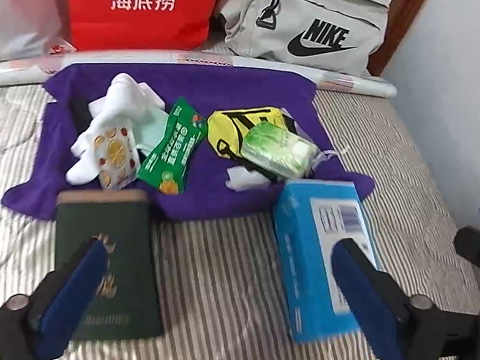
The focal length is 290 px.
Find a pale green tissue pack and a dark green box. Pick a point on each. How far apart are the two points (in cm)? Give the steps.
Pale green tissue pack: pixel (279, 153), depth ≈ 31.2 cm
Dark green box: pixel (115, 258), depth ≈ 19.8 cm
Gap across the image ≈ 16.2 cm
Depth gap = 31.2 - 19.8 = 11.4 cm
Straight-line distance = sqrt(gap across the image^2 + depth gap^2) = sqrt(16.2^2 + 11.4^2) = 19.8 cm
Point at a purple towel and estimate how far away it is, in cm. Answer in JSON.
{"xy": [186, 86], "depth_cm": 39.9}
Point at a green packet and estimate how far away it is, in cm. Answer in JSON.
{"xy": [172, 153], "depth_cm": 32.0}
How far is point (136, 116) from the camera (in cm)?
29.1
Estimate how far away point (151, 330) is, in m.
0.174
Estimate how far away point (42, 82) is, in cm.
36.3
